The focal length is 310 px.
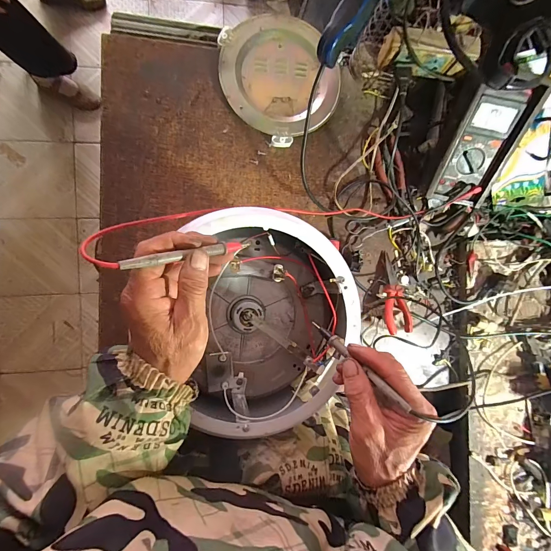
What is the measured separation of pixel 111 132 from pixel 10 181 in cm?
85.7

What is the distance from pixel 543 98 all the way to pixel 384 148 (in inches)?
8.69

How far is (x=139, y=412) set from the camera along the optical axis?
240 millimetres

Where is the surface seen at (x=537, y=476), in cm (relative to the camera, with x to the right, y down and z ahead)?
(48.5, 37.3, 58.1)

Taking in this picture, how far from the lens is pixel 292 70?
52.7 cm

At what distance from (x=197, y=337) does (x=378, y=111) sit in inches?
20.70

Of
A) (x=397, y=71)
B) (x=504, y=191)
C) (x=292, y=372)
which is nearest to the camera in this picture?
(x=292, y=372)

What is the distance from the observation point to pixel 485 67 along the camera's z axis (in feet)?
0.924

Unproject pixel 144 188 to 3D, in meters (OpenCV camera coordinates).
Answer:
(-0.206, -0.136, 0.486)

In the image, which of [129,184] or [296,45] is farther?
[296,45]

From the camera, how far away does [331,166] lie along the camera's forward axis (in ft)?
1.812

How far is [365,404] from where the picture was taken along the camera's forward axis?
27.4 cm

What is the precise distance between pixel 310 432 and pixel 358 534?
0.417ft

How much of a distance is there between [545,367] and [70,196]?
4.730 ft

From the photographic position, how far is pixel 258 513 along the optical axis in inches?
9.72

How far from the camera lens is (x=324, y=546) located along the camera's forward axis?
252mm

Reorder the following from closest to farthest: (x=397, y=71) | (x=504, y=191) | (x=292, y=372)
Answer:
(x=292, y=372), (x=397, y=71), (x=504, y=191)

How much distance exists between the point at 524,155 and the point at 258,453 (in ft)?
2.049

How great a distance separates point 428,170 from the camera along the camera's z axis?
55.5 cm

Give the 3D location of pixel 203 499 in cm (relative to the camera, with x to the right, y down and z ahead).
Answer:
(-5.8, 18.0, 25.1)

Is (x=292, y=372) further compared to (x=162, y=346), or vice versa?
(x=292, y=372)

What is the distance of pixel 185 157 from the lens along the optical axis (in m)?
0.501

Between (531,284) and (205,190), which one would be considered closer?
(205,190)
